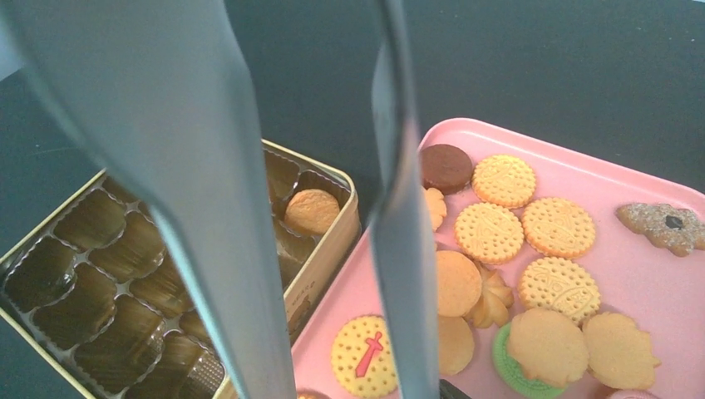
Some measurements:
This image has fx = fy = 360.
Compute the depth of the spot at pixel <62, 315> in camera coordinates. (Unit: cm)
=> 22.2 cm
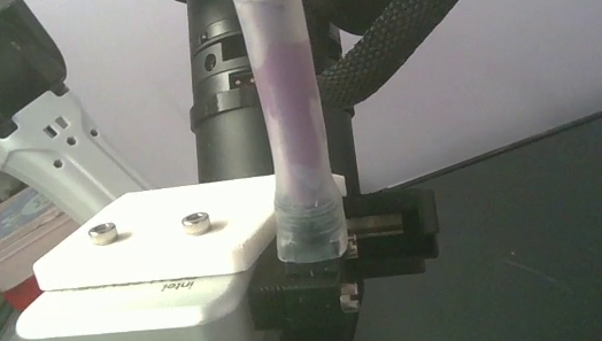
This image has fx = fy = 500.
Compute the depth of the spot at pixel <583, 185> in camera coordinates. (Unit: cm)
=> 51.6 cm
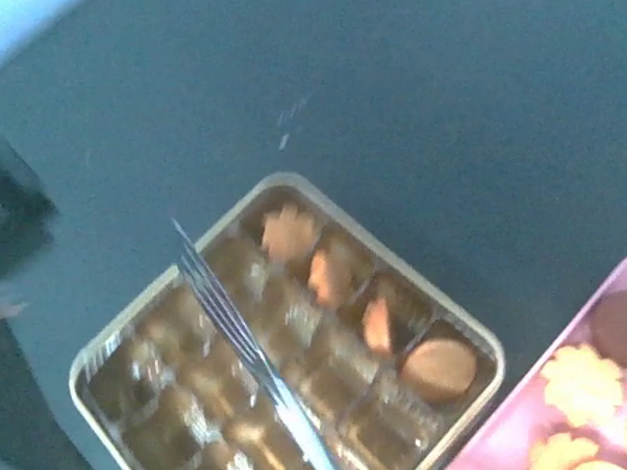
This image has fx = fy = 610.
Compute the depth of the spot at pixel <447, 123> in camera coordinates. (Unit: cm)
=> 43.3 cm
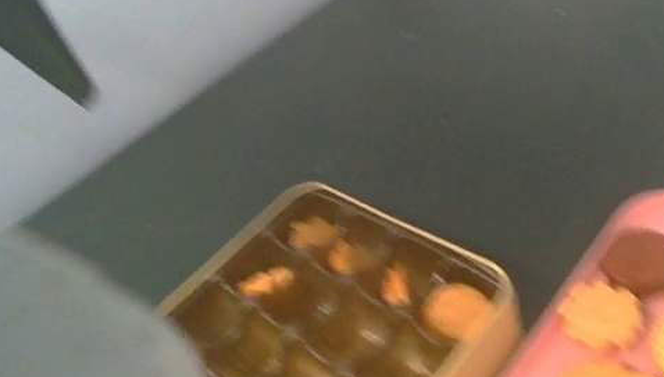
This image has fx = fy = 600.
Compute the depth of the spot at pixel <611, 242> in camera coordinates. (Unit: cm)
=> 33.6 cm
